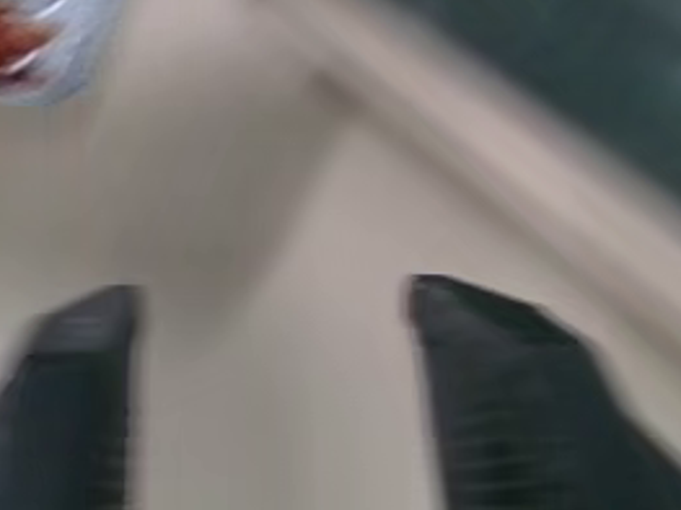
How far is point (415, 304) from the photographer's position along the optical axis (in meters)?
0.098

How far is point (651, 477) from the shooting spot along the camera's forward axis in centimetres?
7.0

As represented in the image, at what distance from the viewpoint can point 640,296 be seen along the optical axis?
28.6 cm

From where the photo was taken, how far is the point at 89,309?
8.9cm

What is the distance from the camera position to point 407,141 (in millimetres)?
348

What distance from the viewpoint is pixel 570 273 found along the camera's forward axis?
30.0 cm

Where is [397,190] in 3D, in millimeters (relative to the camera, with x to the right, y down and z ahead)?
(17, -21, 329)

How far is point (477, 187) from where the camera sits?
0.329 metres

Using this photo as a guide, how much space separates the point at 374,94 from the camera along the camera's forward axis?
357 millimetres

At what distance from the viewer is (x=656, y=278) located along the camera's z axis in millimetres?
286
